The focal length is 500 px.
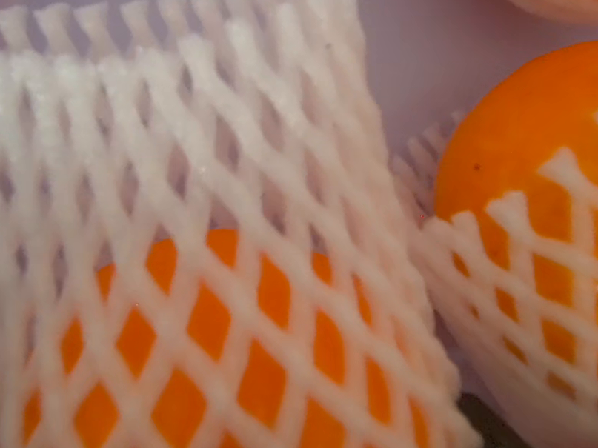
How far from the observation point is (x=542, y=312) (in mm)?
89

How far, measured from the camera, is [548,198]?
0.284 ft

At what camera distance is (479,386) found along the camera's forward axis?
12.5 cm

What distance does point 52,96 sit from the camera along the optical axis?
6.0 centimetres

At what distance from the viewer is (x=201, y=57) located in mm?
64

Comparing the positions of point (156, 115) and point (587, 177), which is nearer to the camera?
point (156, 115)

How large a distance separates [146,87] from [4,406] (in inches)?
1.67

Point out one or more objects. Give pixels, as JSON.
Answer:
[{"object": "foam net", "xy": [130, 137]}]

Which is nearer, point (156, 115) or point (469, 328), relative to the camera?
point (156, 115)

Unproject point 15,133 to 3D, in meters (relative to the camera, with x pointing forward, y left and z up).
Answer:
(0.060, 0.037, 0.011)

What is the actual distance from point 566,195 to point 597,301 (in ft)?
0.051

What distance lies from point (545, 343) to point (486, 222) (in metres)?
0.020

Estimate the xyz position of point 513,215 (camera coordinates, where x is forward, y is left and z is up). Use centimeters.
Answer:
(8.8, -3.4, 0.2)

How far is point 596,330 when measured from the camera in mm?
86

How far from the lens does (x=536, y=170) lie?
0.288ft

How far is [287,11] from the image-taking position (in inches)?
2.61
